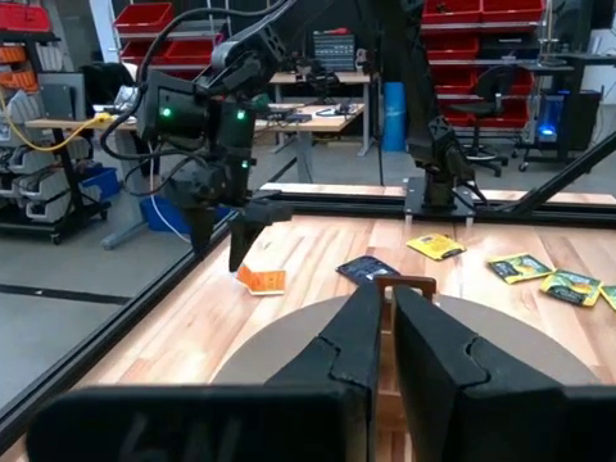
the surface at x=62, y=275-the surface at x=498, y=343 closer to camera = surface at x=498, y=343
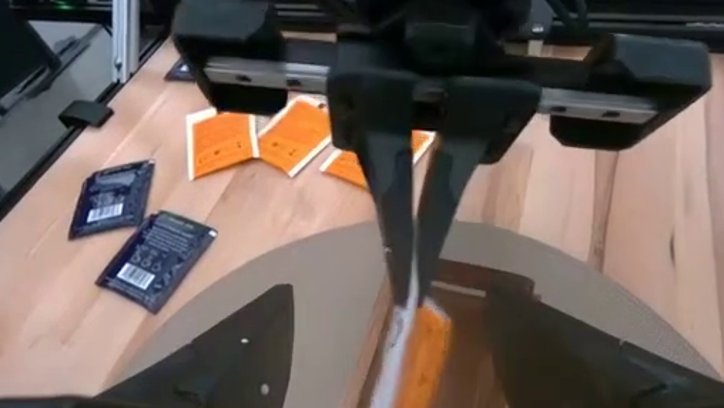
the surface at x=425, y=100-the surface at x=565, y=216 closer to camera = surface at x=425, y=100
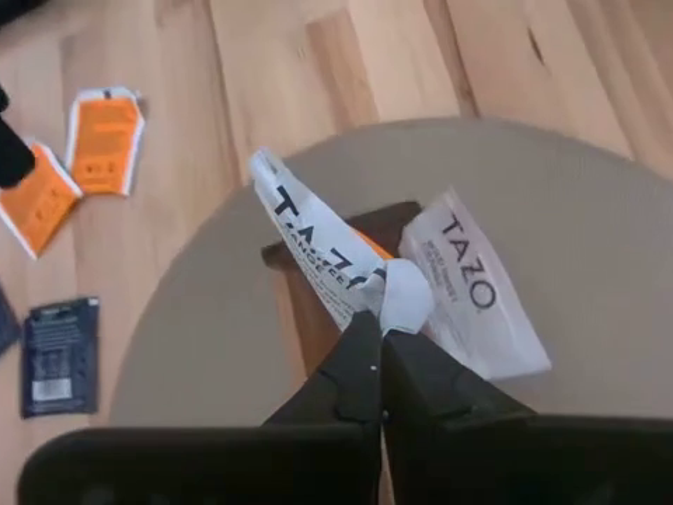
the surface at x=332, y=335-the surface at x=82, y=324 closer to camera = surface at x=332, y=335
